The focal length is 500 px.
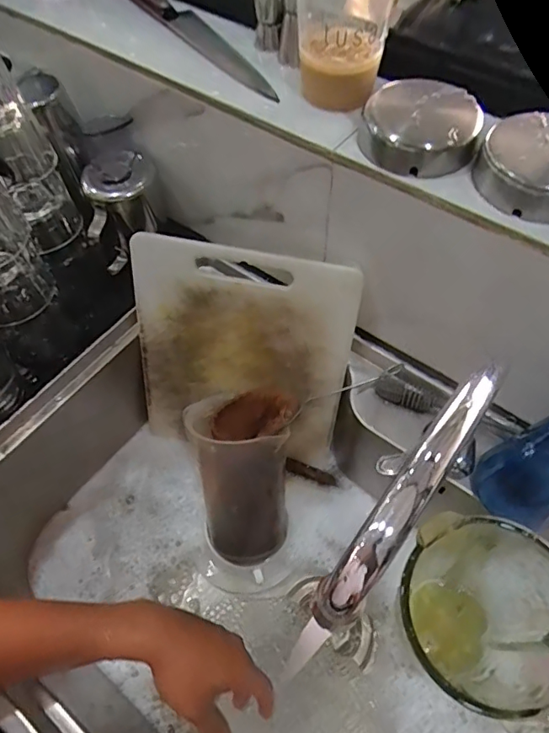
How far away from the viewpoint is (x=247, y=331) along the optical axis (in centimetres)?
57.9

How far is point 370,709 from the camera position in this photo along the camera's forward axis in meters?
0.538

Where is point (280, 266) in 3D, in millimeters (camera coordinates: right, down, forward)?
(7, -104, 522)

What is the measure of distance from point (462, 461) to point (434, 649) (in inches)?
9.92

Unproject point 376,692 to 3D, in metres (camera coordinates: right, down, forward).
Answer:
(0.111, 0.353, 0.544)

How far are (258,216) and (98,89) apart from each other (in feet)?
0.880

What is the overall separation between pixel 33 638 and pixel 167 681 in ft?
0.359

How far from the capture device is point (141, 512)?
0.659m

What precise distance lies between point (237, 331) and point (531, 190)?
324mm

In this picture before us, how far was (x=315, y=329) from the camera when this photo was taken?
0.564 metres

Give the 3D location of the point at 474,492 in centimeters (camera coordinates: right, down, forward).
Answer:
(19.8, 12.5, 49.8)

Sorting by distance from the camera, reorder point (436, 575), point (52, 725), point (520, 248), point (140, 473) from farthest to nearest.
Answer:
point (140, 473) > point (436, 575) > point (520, 248) > point (52, 725)

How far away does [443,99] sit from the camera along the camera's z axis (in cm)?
43.8

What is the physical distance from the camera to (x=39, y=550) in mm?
626

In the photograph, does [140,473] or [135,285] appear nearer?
[135,285]

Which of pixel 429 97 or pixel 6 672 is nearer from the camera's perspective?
pixel 6 672

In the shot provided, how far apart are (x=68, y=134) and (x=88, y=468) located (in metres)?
0.443

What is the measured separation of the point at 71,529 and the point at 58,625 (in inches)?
11.04

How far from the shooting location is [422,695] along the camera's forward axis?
21.16 inches

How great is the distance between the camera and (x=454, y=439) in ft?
0.797

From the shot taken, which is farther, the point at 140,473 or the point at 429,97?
the point at 140,473

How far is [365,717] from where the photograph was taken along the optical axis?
0.535m

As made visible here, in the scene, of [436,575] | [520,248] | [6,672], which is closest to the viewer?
[6,672]
